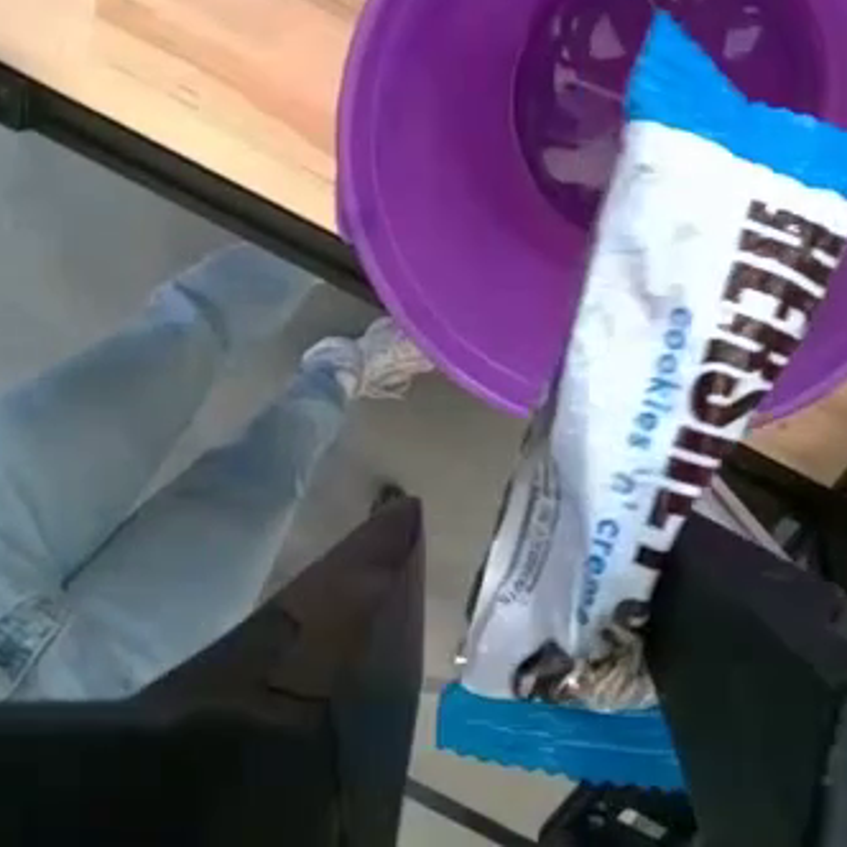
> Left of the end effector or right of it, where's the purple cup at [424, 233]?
Left
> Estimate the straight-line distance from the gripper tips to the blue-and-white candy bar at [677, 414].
0.035 meters
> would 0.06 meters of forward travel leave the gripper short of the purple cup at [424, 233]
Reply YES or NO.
YES
